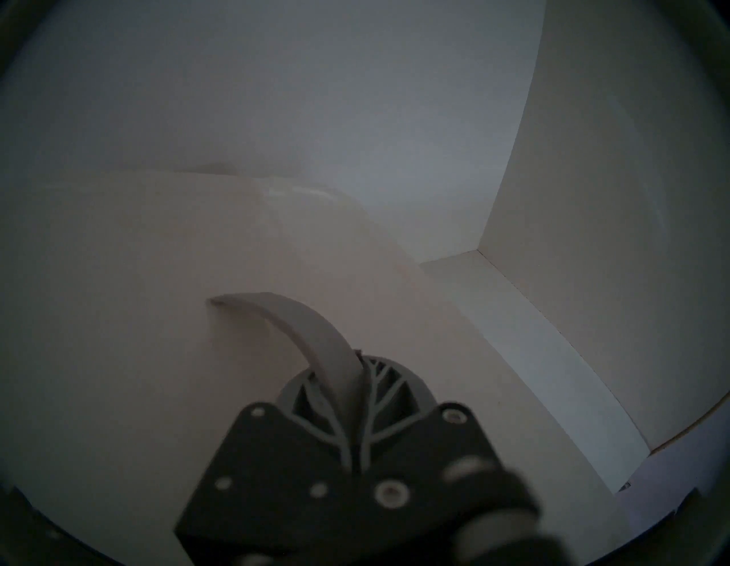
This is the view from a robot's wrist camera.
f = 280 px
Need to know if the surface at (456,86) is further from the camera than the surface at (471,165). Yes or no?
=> No
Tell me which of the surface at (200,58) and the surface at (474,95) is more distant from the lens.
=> The surface at (474,95)
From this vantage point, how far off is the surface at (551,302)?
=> 486 millimetres
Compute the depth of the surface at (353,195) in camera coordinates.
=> 432 millimetres
